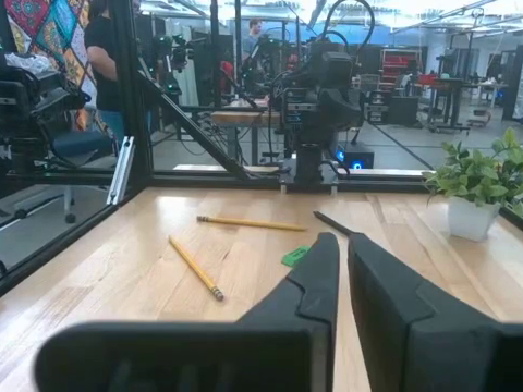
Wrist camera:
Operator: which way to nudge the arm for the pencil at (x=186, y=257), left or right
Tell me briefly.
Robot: The pencil at (x=186, y=257)? left.
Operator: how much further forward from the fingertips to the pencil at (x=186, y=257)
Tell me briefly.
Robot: Close to 318 millimetres.
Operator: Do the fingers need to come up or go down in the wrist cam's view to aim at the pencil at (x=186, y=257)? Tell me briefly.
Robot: Shift down.
